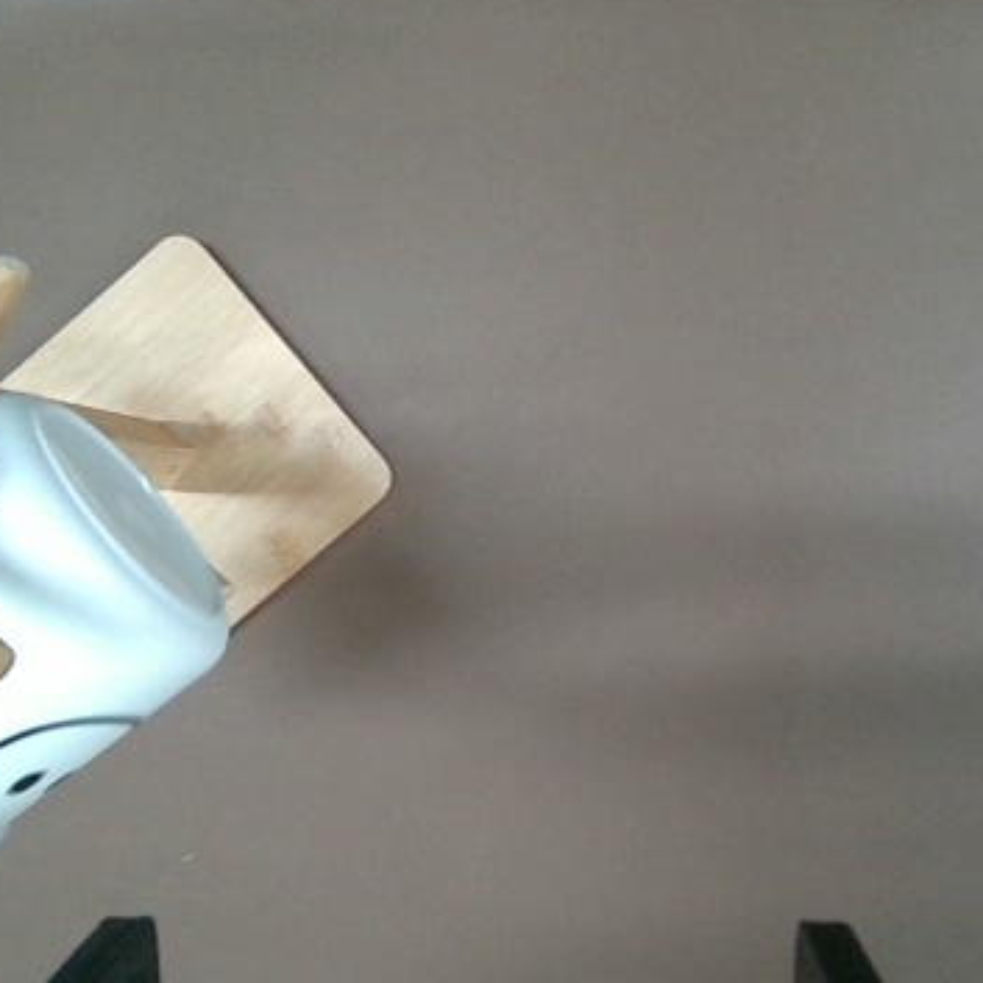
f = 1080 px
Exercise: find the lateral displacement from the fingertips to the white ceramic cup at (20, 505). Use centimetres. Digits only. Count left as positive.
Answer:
10.4
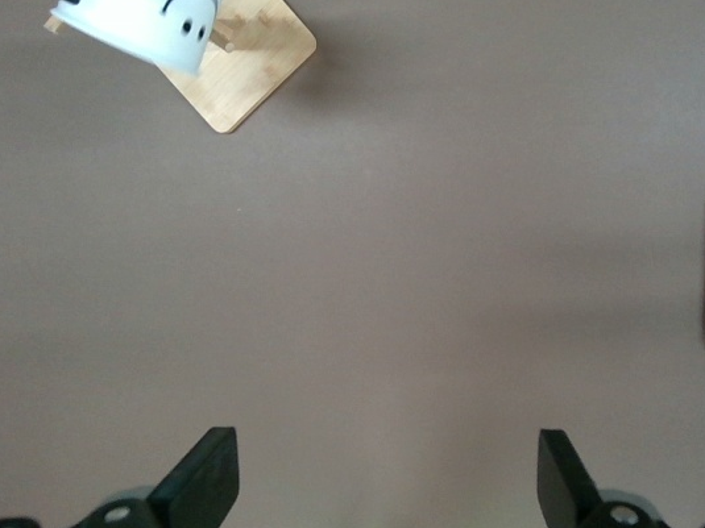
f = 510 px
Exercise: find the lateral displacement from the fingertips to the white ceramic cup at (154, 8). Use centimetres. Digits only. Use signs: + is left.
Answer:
15.2
